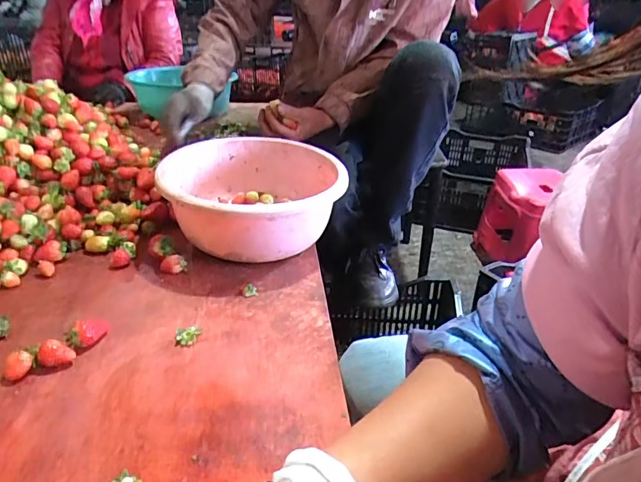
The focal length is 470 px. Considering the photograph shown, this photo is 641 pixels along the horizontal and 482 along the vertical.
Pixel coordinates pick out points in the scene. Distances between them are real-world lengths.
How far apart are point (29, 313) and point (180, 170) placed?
0.285 metres

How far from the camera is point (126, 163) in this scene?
2.427 feet

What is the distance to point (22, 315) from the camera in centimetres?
53.2

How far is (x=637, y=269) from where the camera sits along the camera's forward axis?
0.730 feet

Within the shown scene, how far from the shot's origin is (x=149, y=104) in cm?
122.5

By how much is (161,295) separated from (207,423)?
0.713 feet

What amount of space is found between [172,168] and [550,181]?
112.6cm

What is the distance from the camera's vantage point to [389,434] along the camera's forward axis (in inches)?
11.36

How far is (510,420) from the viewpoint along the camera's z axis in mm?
299

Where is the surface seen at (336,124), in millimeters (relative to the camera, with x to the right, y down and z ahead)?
(32, -239, 966)

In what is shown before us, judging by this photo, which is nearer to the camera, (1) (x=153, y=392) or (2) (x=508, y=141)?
(1) (x=153, y=392)

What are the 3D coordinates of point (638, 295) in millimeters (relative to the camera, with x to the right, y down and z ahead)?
(152, 26, 225)

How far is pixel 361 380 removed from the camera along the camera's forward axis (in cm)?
45.3

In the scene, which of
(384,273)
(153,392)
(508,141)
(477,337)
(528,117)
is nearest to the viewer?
(477,337)

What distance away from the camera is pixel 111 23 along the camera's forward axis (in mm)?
1538

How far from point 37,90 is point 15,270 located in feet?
0.989

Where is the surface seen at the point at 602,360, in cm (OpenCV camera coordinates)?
(15.7, 6.6, 26.1)

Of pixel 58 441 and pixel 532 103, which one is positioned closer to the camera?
pixel 58 441

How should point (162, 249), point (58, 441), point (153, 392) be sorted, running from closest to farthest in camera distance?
point (58, 441) < point (153, 392) < point (162, 249)

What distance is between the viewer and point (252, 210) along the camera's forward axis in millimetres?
564

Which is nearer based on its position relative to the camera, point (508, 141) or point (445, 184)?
point (445, 184)

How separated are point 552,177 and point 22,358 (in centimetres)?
138.4

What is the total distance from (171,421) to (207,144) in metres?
0.452
